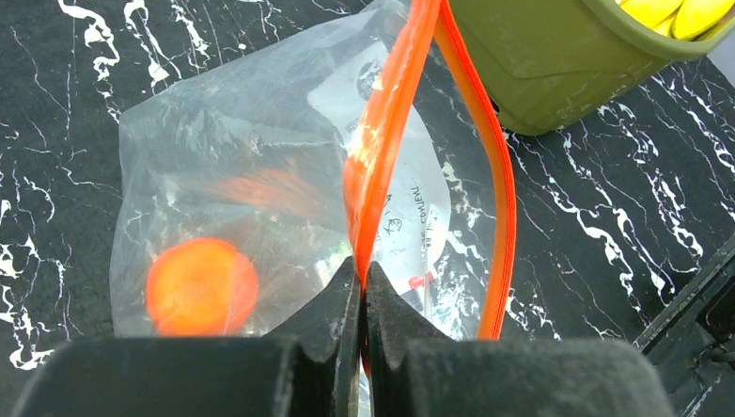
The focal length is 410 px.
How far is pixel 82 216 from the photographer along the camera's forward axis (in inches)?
11.87

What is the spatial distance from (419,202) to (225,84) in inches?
8.27

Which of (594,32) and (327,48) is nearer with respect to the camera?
(594,32)

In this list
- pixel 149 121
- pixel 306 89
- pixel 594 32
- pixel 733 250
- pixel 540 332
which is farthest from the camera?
pixel 733 250

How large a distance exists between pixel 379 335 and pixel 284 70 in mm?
372

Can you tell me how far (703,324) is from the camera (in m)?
0.422

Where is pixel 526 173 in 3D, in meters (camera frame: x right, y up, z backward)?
(0.168, 0.037, -0.428)

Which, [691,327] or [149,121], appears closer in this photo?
[149,121]

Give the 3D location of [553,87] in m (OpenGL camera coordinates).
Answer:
(0.164, 0.107, -0.359)

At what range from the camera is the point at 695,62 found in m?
0.580

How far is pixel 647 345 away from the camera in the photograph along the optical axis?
0.396m

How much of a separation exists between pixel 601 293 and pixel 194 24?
18.62 inches

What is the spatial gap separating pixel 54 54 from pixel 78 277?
7.56 inches

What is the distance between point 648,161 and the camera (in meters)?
0.483

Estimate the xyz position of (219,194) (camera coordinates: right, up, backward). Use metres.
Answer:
(-0.128, 0.012, -0.352)

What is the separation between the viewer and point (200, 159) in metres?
0.352

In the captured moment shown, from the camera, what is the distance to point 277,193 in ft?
1.209

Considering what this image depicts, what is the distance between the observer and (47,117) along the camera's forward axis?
1.046 ft

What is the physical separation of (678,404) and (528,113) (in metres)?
0.318

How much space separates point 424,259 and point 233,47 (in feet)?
0.870

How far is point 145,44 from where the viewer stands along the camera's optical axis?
0.362 m

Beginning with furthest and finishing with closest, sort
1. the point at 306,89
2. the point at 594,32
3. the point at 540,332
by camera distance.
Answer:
the point at 306,89 → the point at 540,332 → the point at 594,32

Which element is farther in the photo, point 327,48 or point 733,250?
point 733,250
